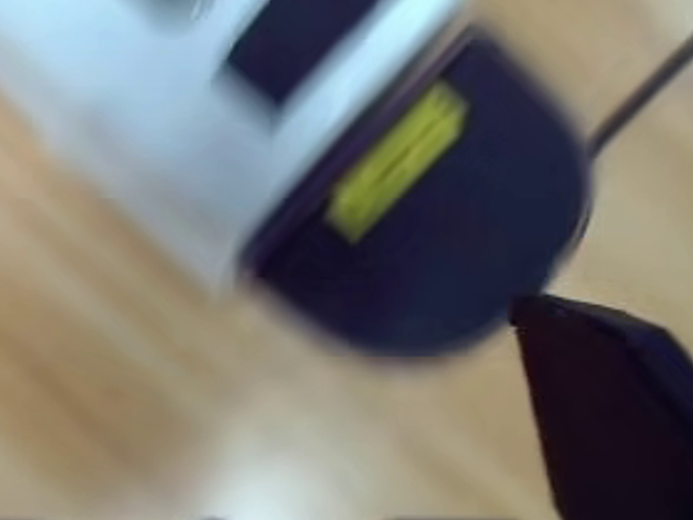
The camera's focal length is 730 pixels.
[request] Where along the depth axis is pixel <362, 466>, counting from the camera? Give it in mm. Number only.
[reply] 378
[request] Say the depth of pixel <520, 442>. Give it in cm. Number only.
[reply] 39.4
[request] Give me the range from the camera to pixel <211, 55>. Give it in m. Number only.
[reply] 0.169
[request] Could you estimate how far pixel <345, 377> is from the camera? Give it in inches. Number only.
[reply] 15.0
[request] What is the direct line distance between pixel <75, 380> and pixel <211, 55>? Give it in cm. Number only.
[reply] 24.1
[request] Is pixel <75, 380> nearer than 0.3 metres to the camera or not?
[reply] Nope.
